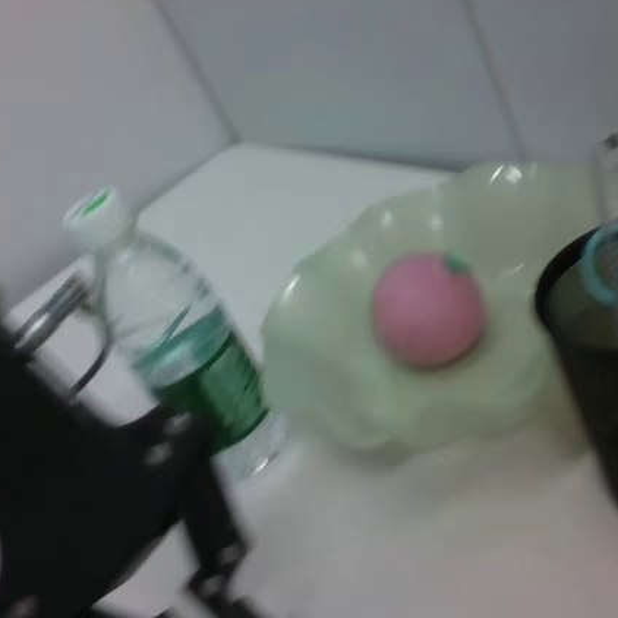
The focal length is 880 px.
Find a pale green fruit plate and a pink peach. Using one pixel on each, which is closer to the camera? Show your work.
Pale green fruit plate: at (330, 356), depth ≈ 52.4 cm
Pink peach: at (426, 309), depth ≈ 47.4 cm
Comparison: 47.4 < 52.4
Closer to the camera: pink peach
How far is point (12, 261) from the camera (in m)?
0.890
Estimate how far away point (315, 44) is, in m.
0.727
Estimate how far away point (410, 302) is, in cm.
47.7
